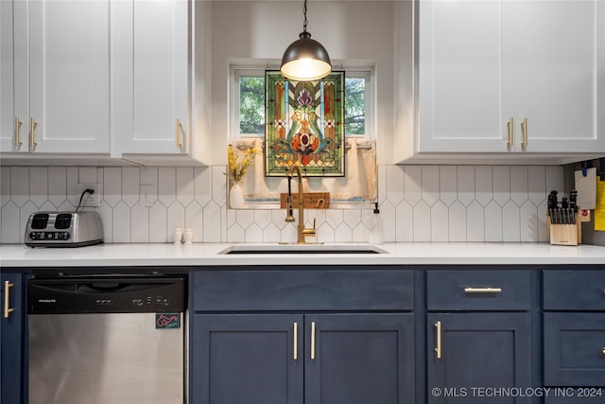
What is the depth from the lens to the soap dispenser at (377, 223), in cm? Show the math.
Edges: (376, 201), (376, 244)
Real span across the line of sight ≈ 24.1 cm
Span in the image = 244 - 201 = 43 px
Focal length ≈ 360 px
Depth = focal length · real span / span in the image = 360 · 24.1 / 43 = 201.8 cm
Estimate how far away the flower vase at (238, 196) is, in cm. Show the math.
Edges: (235, 183), (237, 208)
Real span across the line of sight ≈ 14.4 cm
Span in the image = √((237 - 235)² + (208 - 183)²) = 25 px
Depth = focal length · real span / span in the image = 360 · 14.4 / 25 = 207.4 cm
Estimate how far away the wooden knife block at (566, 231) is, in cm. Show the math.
Edges: (548, 229), (581, 229)
Real span across the line of sight ≈ 17.4 cm
Span in the image = 581 - 548 = 33 px
Depth = focal length · real span / span in the image = 360 · 17.4 / 33 = 189.8 cm
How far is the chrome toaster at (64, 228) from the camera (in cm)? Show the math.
Edges: (24, 231), (103, 229)
Real span across the line of sight ≈ 39.0 cm
Span in the image = √((103 - 24)² + (231 - 229)²) = 79 px
Depth = focal length · real span / span in the image = 360 · 39.0 / 79 = 177.7 cm
